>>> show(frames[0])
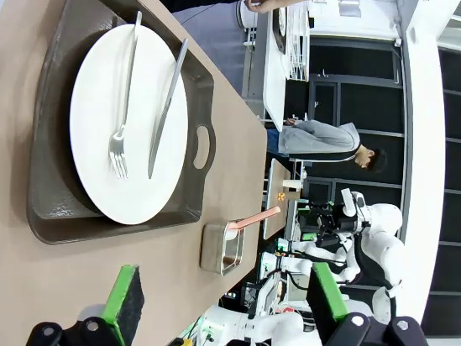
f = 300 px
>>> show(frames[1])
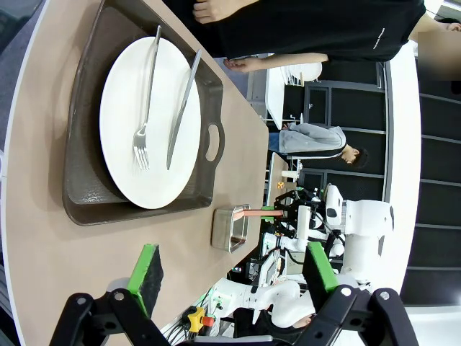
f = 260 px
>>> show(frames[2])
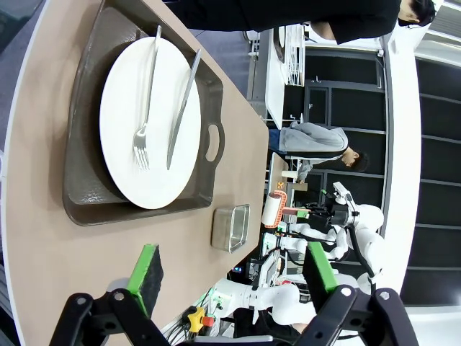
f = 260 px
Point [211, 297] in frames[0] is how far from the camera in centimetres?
74.9 cm
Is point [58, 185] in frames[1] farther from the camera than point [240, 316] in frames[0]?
No
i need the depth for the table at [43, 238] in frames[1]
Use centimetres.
22.1 cm
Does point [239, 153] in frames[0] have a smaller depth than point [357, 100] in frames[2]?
Yes
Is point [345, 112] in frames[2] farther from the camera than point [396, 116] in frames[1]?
Yes
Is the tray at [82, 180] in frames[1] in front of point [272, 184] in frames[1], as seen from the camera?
Yes
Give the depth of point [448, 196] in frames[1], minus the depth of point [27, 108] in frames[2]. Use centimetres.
304.1 cm
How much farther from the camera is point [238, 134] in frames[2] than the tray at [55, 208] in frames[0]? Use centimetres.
54.0 cm
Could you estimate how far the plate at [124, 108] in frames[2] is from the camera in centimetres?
30.6 cm
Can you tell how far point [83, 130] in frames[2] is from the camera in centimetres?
26.8 cm
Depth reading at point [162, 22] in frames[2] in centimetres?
33.0 cm
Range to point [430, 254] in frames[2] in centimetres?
329.9 cm
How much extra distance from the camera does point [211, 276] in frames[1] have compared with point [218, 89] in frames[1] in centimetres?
12.2 cm
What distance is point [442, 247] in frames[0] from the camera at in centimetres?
345.4 cm
